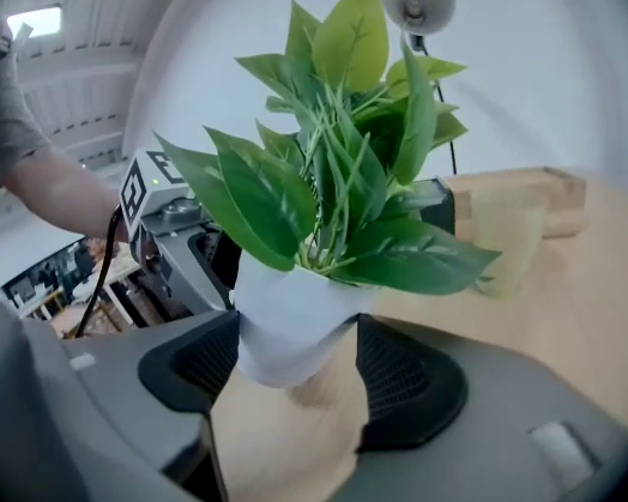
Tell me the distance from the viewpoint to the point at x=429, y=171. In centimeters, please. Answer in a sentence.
Relative to the camera, the point at x=429, y=171 sits at a depth of 57.3 centimeters.
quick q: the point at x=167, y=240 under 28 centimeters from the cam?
yes
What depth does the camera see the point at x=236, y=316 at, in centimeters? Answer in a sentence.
The point at x=236, y=316 appears at a camera distance of 9.2 centimeters.
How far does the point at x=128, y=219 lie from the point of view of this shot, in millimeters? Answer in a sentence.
Relative to the camera, the point at x=128, y=219 sits at a depth of 125 millimeters.
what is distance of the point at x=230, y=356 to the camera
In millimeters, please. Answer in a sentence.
In camera coordinates, the point at x=230, y=356 has a depth of 84 millimeters.
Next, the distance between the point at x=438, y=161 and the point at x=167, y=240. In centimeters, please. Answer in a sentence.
The point at x=167, y=240 lies at a distance from the point at x=438, y=161 of about 77.5 centimeters.
